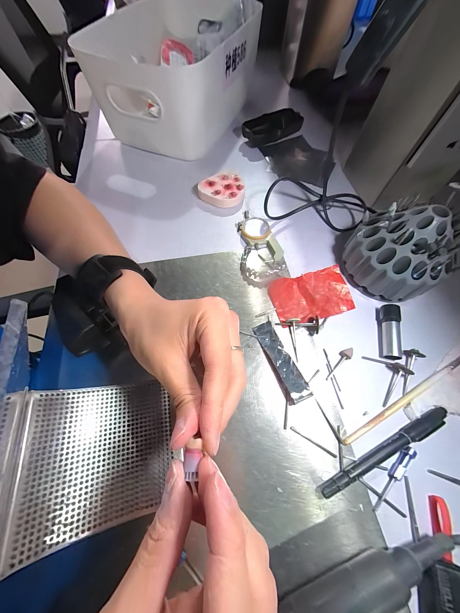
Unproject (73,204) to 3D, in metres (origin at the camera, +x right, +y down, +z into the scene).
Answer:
(-0.175, -0.114, 0.240)

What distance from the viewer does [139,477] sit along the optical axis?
17.5 cm

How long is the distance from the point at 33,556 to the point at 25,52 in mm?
2721

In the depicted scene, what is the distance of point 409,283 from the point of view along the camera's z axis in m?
0.221

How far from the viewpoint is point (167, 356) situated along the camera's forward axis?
15.2 cm

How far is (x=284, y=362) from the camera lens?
22.2 cm

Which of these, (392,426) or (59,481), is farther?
(392,426)

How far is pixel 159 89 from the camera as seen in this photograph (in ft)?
0.927

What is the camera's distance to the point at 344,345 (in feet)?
0.780

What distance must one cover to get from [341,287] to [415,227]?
85 mm

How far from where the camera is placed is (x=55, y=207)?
226mm

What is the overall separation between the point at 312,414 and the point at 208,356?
0.137 meters

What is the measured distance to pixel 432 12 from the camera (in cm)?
23.2

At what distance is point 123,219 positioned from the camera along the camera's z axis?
31.5cm

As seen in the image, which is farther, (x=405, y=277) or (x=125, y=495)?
(x=405, y=277)

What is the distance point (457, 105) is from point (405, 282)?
0.569 feet

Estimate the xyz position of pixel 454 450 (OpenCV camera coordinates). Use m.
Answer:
(0.205, 0.132, 0.197)

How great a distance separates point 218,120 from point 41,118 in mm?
784

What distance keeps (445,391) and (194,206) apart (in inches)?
14.98

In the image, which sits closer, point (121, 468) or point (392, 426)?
point (121, 468)

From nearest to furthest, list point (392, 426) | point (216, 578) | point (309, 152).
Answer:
point (216, 578)
point (392, 426)
point (309, 152)

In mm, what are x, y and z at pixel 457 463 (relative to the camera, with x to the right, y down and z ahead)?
(204, 141, 193)

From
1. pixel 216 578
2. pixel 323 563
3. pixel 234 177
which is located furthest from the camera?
pixel 234 177
